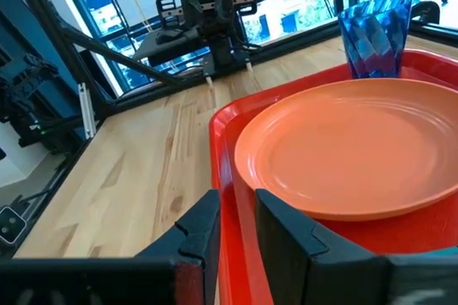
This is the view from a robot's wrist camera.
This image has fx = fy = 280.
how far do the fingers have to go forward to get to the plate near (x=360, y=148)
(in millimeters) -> 212 mm.
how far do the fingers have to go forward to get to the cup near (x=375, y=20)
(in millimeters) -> 298 mm.
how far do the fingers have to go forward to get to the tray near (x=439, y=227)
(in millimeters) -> 90 mm.
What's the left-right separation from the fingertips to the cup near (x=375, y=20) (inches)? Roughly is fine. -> Right 8 in.
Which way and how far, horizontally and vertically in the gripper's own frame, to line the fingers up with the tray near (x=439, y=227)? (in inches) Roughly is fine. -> Right 7 in / down 3 in.
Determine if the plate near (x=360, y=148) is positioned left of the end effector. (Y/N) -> N.
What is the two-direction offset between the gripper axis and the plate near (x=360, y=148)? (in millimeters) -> Right 163 mm / down 54 mm.
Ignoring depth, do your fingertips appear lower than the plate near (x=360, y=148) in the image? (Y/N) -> Y.
